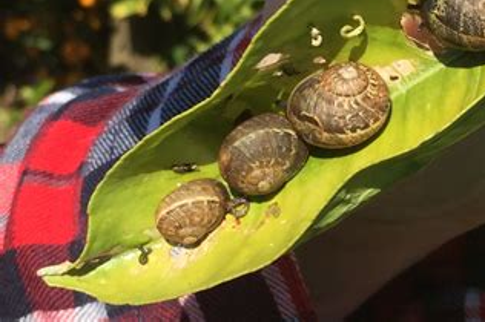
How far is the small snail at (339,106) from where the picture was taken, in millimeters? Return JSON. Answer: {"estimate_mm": 275}
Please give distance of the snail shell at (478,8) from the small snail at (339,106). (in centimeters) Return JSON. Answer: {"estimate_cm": 3.1}
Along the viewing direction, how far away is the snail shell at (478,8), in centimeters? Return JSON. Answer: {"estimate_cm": 27.1}
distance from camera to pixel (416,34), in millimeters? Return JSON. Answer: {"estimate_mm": 288}
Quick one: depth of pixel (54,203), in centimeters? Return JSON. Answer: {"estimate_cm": 40.5}
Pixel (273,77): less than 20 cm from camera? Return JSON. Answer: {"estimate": false}
